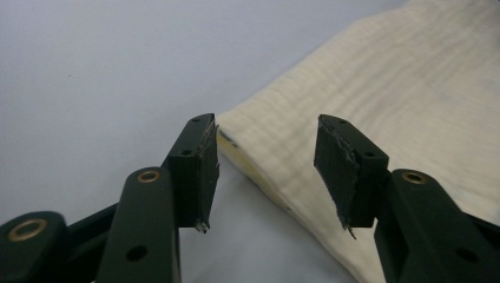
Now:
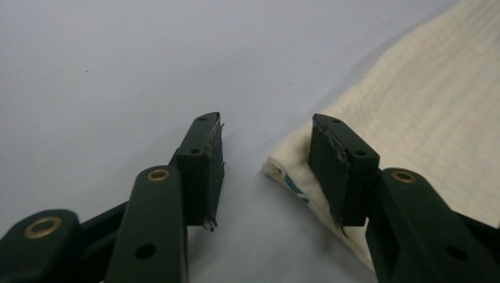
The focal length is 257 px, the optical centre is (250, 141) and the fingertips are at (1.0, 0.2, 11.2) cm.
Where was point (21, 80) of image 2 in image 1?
[21, 84]
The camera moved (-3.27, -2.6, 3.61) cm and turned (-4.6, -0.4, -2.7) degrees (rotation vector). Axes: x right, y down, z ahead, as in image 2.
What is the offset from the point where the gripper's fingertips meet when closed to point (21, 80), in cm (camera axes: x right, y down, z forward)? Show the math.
Match in image 1: (21, 84)
Lens distortion: small
Corrected for the turn = (21, 84) rotated by (4.6, 0.4, 2.7) degrees = (22, 51)
Parallax in y = 51 - 80 = -29 px
Pixels from centre = 51 - 141 = -90 px
Depth = (focal length * move down - pixels from centre * move ahead) / parallax = (257 * (-2.6) - (-90) * 3.61) / (-29) = (-668.2 - (-324.9)) / (-29) = -343.3 / (-29) = 11.8 cm
Right of the camera = (x - centre x) * depth / focal length = (21 - 250) * 11.8 / 257 = -10.5 cm
Down from the camera = (y - centre y) * depth / focal length = (80 - 141) * 11.8 / 257 = -2.8 cm
From the fingertips = (right, down, depth) - fingertips = (-10.5, -2.8, 11.8) - (1.0, 0.2, 11.2) = (-11.5, -3.0, 0.6) cm
If I closed now, would that point be between the fingertips? no
